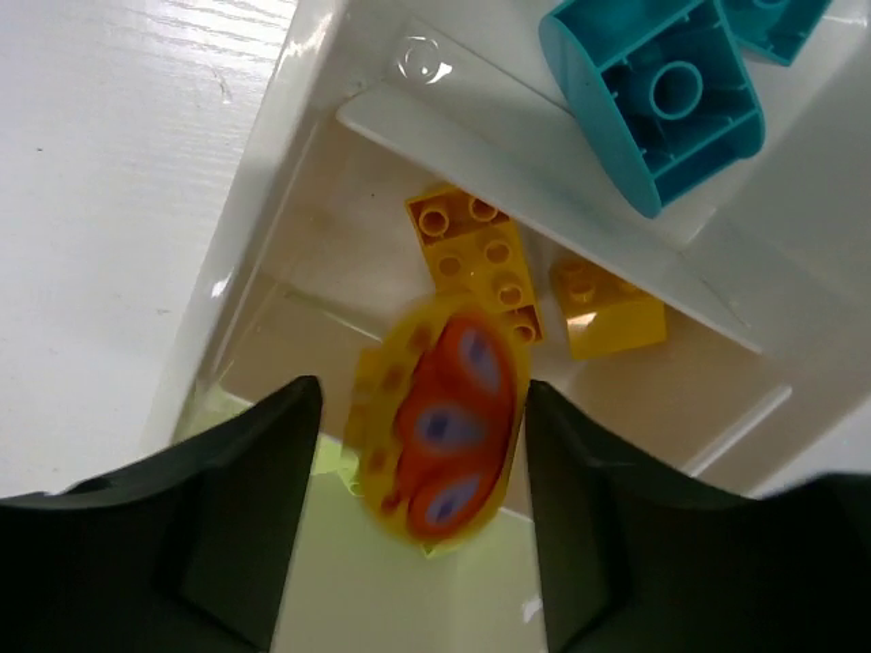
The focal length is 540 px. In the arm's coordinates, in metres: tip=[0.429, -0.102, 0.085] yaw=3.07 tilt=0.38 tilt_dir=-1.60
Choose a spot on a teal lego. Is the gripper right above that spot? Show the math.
Teal lego: at (648, 71)
Going straight down, the gripper lands at: (413, 391)
Offset right in the picture ≈ 0.057 m
Offset up in the picture ≈ 0.079 m
Picture right, in the arm's axes = (cos(yaw), sin(yaw)) = (cos(3.07), sin(3.07)) = (-0.997, 0.072)
Picture up, in the arm's axes = (-sin(yaw), cos(yaw)) = (-0.072, -0.997)
Move = offset right · picture right + offset up · picture up = 0.057 · (-0.997, 0.072) + 0.079 · (-0.072, -0.997) = (-0.063, -0.075) m
Goal = tip + move = (0.429, -0.102) + (-0.063, -0.075) = (0.366, -0.177) m
Length of the move = √((-0.063)² + (-0.075)²) = 0.098 m
Lined up (within 0.02 m)? 0.098 ≥ 0.02, so no
